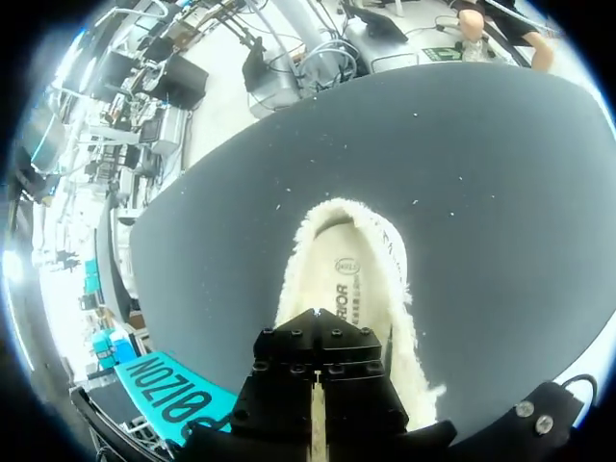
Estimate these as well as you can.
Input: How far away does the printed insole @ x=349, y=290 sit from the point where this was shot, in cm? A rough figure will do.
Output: Close to 13 cm.
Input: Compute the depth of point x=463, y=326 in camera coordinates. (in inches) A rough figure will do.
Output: Approximately 5 in.
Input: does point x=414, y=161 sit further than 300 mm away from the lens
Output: No
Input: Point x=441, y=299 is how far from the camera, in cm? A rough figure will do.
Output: Approximately 14 cm.
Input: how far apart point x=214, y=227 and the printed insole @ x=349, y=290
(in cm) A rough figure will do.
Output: I'd say 18 cm.
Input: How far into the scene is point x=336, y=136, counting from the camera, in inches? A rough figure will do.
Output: The camera is 6 in from point x=336, y=136.
